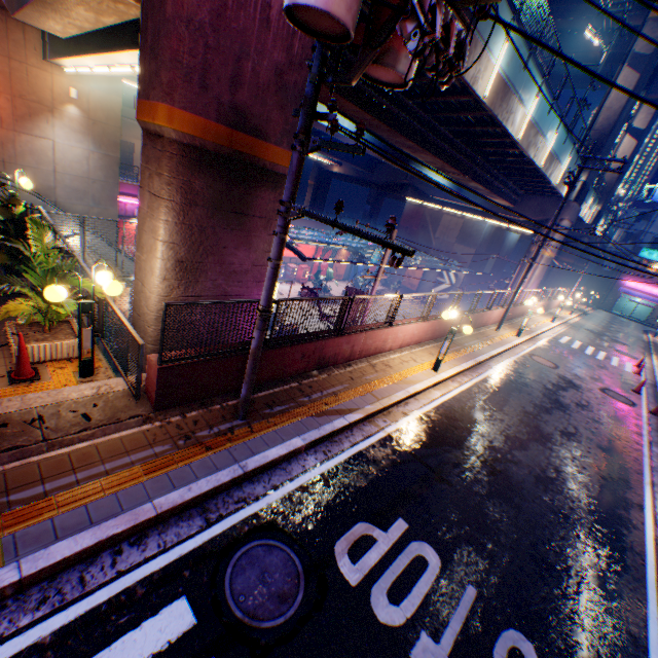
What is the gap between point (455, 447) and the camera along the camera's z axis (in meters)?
8.12

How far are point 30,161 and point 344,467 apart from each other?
21770 millimetres

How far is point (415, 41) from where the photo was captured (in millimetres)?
3119

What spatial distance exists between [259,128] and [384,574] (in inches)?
322

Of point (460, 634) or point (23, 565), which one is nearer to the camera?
point (23, 565)

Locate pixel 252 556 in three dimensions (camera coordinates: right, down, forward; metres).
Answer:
(-1.06, 3.14, 4.54)

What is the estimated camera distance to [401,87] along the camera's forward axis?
472 centimetres

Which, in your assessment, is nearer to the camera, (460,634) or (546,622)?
(460,634)

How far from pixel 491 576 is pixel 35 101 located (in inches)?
984

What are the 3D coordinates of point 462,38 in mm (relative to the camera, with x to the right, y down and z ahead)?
(1396, -3045, 3449)

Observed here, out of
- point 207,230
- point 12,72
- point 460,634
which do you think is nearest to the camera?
point 460,634

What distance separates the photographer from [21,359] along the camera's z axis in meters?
5.57

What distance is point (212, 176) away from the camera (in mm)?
6496

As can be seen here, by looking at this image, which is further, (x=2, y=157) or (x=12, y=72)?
(x=2, y=157)

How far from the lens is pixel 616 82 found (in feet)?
81.3

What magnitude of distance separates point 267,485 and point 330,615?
204 cm

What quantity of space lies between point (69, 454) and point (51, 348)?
238cm

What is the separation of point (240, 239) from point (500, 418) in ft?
29.9

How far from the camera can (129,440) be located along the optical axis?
544 cm

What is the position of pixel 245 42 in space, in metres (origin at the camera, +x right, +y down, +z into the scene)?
(-1.48, -5.04, 5.79)

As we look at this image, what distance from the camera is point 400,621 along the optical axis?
4.32 m

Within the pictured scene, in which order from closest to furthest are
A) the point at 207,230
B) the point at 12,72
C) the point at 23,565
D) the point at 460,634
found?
the point at 23,565 → the point at 460,634 → the point at 207,230 → the point at 12,72

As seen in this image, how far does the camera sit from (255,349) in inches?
236
